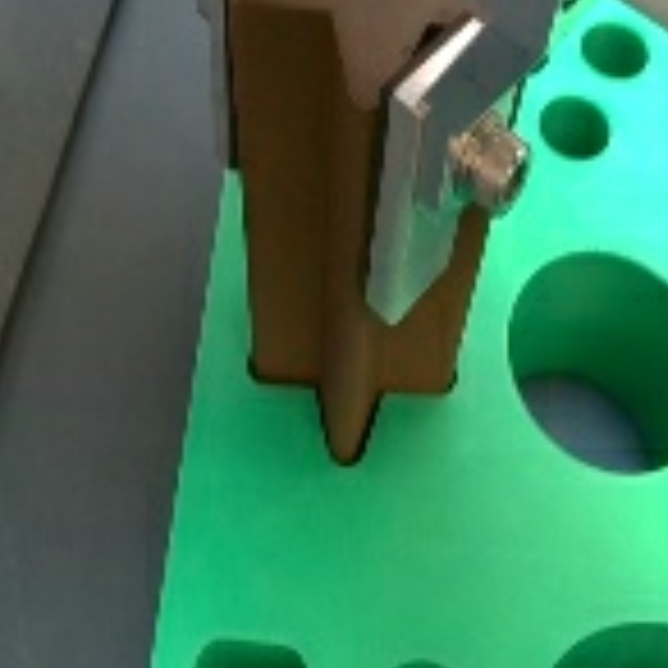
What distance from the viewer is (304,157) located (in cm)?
14.2

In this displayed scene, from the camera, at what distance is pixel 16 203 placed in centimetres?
27.3

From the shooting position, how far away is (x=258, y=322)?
175 millimetres

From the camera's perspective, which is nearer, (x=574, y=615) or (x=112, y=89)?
(x=574, y=615)

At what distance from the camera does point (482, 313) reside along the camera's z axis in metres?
0.203

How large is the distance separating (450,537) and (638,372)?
90 mm

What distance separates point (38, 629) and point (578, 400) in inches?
7.20

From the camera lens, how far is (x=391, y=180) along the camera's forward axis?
0.119 metres

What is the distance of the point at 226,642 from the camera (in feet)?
0.552

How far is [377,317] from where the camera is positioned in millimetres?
157

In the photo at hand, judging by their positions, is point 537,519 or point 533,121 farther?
point 533,121

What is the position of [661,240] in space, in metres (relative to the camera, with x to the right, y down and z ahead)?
(0.093, -0.020, 0.212)

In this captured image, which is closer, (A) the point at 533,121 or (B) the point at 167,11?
(A) the point at 533,121

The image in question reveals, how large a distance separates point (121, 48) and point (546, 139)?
0.199 meters

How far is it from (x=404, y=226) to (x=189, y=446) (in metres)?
0.090

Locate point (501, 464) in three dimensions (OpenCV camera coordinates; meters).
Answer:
(0.042, 0.025, 0.183)

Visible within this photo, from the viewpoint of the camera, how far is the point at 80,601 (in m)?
0.221

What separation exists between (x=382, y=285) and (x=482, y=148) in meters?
0.030

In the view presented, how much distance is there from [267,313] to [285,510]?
3.8 centimetres

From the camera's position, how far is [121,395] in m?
0.252

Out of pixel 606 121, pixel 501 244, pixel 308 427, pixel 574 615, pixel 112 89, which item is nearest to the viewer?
pixel 574 615

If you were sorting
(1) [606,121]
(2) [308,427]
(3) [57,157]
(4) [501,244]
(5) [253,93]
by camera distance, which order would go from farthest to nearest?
(3) [57,157], (1) [606,121], (4) [501,244], (2) [308,427], (5) [253,93]

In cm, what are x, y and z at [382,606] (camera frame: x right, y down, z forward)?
(1.1, 4.8, 16.9)
